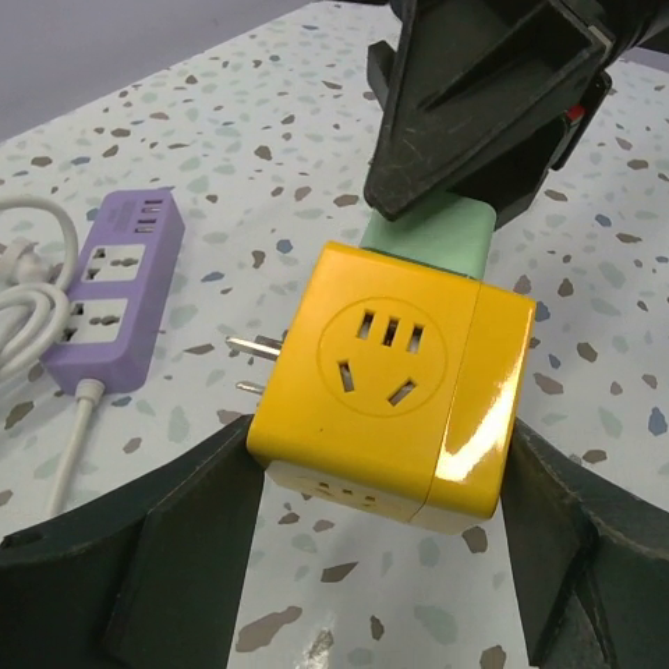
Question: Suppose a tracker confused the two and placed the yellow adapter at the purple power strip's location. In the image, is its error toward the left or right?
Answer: left

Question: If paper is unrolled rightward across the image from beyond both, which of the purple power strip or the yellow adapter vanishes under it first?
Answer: the purple power strip

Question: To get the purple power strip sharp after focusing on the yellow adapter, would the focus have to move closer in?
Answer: no

